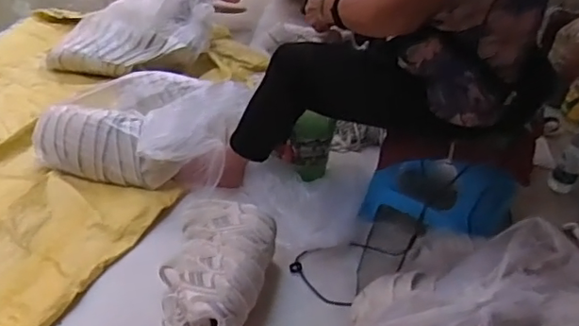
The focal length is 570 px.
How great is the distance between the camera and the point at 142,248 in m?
1.26

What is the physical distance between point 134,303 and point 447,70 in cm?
78.2

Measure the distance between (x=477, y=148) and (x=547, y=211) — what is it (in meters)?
0.61

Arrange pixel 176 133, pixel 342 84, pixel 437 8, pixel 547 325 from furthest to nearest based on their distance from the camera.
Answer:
1. pixel 176 133
2. pixel 342 84
3. pixel 437 8
4. pixel 547 325

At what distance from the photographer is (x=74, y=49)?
186.7cm

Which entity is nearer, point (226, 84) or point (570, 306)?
point (570, 306)

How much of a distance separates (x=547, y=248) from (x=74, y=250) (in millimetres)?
937

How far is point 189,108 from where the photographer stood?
139.4 cm

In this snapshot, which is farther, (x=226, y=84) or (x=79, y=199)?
(x=226, y=84)

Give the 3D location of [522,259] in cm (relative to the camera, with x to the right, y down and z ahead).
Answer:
(38.8, 16.1, 96.5)

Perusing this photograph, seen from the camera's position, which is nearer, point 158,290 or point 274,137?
point 158,290

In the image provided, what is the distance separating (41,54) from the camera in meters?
1.95

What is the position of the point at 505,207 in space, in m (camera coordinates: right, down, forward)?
(0.559, 0.117, 1.508)

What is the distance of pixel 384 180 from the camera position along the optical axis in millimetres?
1419

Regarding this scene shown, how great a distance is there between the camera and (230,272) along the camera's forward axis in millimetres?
1056

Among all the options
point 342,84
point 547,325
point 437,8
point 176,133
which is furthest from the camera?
point 176,133

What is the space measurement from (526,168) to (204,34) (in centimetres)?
121.5

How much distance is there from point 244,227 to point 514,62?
24.52 inches

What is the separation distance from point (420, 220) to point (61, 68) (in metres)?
1.29

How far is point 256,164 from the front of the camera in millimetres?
1500

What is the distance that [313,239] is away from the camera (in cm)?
133.3

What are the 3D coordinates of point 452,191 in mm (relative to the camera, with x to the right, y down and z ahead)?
(373, 67, 1338)

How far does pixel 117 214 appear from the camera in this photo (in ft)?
4.35
